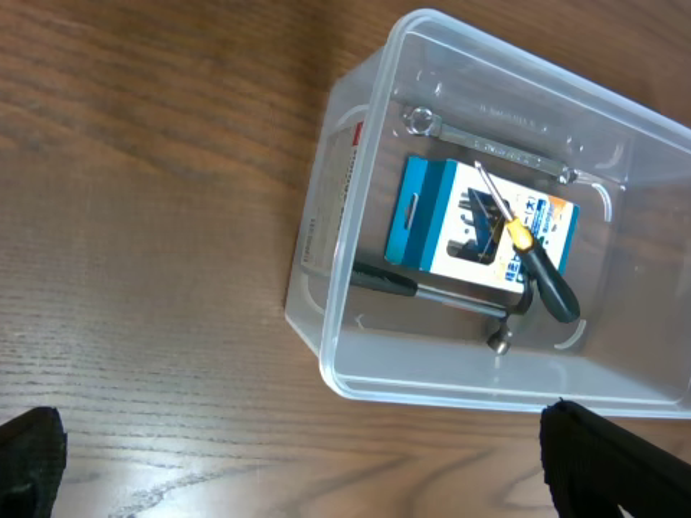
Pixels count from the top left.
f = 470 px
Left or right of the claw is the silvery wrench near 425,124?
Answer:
Right
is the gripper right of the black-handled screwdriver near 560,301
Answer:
No
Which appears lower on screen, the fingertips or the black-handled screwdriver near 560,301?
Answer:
The fingertips
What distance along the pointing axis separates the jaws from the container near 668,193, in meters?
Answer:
~0.290 m
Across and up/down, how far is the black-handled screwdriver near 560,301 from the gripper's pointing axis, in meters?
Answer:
Right by 0.178 m, down by 0.106 m
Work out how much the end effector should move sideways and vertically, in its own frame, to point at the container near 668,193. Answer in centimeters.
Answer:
Right by 28.2 cm, down by 4.4 cm
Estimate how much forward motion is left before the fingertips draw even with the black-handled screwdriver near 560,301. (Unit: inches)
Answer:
~8.8 in
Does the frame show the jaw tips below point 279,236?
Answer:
Yes
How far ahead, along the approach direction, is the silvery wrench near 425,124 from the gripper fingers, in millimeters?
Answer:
~268 mm
